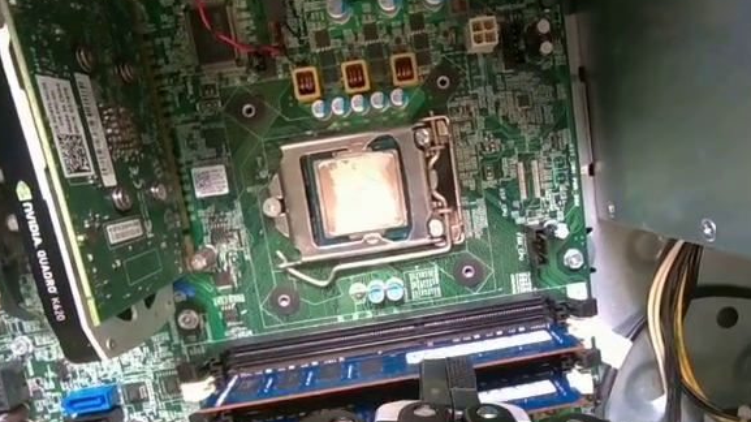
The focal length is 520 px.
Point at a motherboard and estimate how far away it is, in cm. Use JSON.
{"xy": [303, 121], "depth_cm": 19.6}
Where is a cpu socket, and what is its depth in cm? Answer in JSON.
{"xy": [353, 198], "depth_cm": 19.7}
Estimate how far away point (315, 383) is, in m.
0.184
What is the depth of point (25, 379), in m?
0.204
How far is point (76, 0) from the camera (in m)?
0.148
